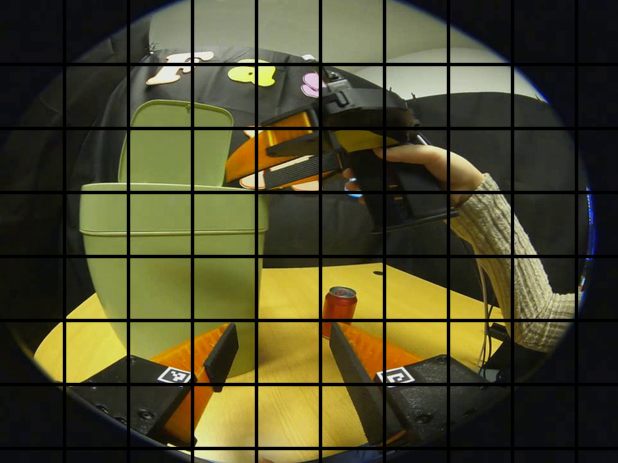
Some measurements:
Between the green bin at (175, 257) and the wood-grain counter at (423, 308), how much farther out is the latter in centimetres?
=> Something like 38.2 cm.
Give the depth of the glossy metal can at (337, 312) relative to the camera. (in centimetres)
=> Its depth is about 32.8 cm.
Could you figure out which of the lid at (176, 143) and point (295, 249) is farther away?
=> Looks like point (295, 249).
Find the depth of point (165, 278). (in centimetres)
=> Roughly 13.7 cm.
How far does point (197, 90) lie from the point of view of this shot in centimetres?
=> I'd say 53.9 cm.
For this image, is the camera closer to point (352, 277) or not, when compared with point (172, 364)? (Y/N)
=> N
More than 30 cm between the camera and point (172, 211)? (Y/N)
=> N
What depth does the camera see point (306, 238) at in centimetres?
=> Maybe 81.6 cm.
